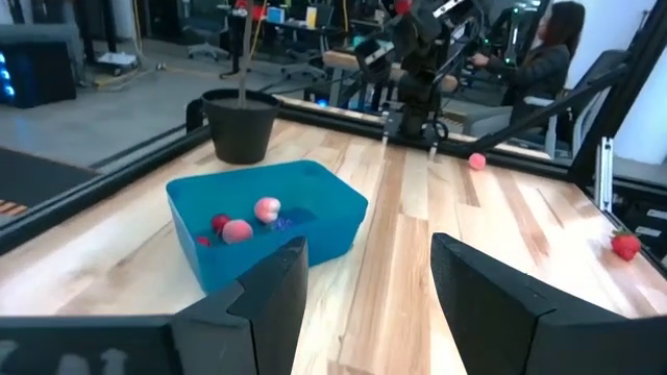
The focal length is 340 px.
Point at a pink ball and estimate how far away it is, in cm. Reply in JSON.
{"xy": [237, 230], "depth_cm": 36.2}
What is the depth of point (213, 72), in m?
4.36
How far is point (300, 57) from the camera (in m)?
4.55
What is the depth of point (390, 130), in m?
0.78
